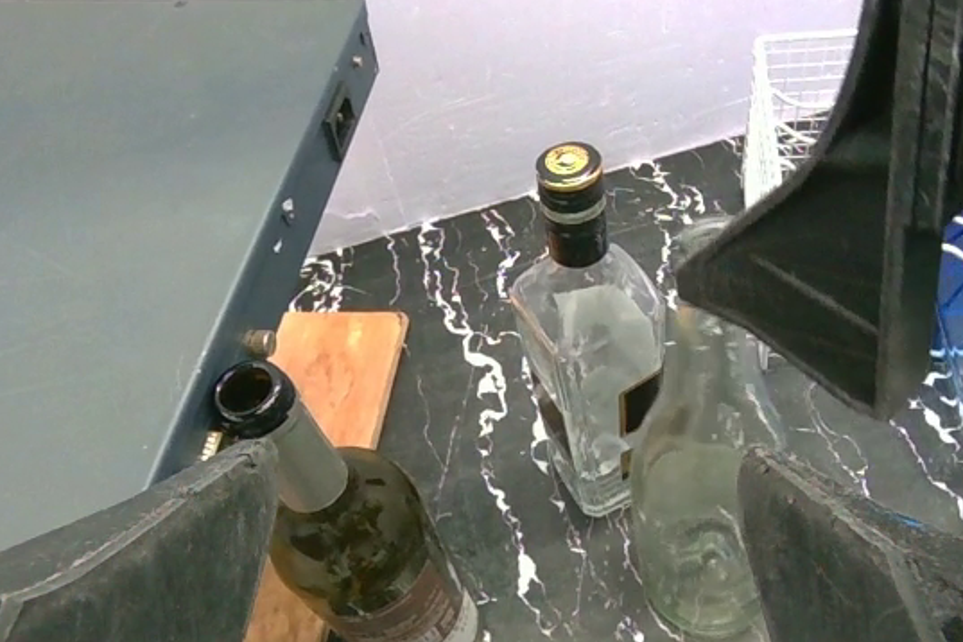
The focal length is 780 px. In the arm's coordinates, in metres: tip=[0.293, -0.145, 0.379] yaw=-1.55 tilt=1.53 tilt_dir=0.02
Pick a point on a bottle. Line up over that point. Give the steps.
Bottle: at (585, 300)
Where the gripper would land: (544, 602)
Gap right in the picture ≈ 0.016 m
Gap up in the picture ≈ 0.178 m
Picture right, in the arm's axes = (cos(yaw), sin(yaw)) = (cos(-1.55), sin(-1.55)) = (0.021, -1.000)
Picture up, in the arm's axes = (-sin(yaw), cos(yaw)) = (1.000, 0.021)
Move = gap right × picture right + gap up × picture up = 0.016 × (0.021, -1.000) + 0.178 × (1.000, 0.021) = (0.178, -0.012) m
Target = tip + move = (0.293, -0.145) + (0.178, -0.012) = (0.471, -0.157) m
Distance to move = √(0.178² + (-0.012)²) = 0.178 m
Already lined up (within 0.02 m)? 0.178 ≥ 0.02, so no
